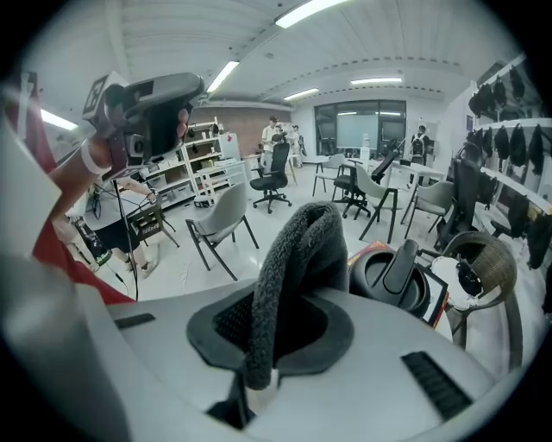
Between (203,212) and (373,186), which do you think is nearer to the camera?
(373,186)

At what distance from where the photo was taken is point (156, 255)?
1405 mm

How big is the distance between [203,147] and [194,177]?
0.938 meters

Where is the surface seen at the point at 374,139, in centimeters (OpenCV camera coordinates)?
(352.8, -269.7, 353.2)

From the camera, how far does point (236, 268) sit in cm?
120.2

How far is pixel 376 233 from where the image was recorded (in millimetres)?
1343

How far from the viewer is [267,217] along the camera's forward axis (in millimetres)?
1991

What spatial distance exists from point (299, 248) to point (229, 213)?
2.761ft

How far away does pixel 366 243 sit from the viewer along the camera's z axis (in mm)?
1245

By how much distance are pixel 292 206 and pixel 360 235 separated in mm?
1168

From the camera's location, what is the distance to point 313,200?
7.597 feet

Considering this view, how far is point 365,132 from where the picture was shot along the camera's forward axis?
3650 millimetres

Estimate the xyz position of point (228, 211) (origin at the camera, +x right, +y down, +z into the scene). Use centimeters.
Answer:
(-30.6, -3.0, 83.4)

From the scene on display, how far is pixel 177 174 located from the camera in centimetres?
295.3

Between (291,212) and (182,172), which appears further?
(182,172)

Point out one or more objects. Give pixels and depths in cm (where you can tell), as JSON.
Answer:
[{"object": "cloth", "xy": [297, 250], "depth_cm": 7.2}, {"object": "kettle", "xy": [396, 278]}]

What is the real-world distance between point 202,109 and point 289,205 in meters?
3.851

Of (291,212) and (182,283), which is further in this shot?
(291,212)
